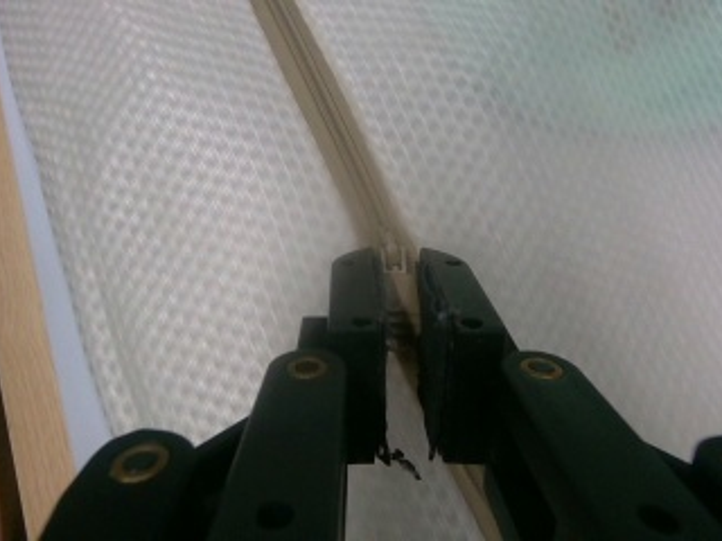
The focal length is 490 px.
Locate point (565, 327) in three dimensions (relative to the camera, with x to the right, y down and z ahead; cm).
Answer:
(4.6, 1.3, 11.2)

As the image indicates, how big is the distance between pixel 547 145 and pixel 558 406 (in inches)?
3.92

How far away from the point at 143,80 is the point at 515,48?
0.109 metres

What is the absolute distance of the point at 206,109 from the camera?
127 millimetres

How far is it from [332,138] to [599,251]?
0.072m

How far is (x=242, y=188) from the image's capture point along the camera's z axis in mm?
119

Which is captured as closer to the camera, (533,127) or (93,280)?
(93,280)

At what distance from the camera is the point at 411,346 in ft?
0.324

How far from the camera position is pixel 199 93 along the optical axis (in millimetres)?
129

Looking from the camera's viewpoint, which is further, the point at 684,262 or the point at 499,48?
the point at 499,48

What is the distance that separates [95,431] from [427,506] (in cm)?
7.3

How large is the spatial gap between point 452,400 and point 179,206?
79 millimetres

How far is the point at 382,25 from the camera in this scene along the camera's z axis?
0.151 m

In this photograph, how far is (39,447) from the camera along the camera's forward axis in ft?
0.365

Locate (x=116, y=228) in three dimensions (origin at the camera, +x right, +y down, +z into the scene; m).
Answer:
(-0.060, -0.010, 0.118)

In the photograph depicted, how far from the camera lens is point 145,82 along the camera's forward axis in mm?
130

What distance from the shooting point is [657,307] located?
11.6cm

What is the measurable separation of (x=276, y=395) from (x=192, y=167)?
0.076m

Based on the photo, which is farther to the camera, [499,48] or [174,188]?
[499,48]

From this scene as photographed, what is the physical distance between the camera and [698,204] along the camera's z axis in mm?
129

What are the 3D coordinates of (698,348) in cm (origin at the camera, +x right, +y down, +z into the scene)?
(7.6, 1.7, 11.2)

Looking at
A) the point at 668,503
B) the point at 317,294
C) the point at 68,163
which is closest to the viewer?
the point at 668,503

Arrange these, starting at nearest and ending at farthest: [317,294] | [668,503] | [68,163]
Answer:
1. [668,503]
2. [317,294]
3. [68,163]
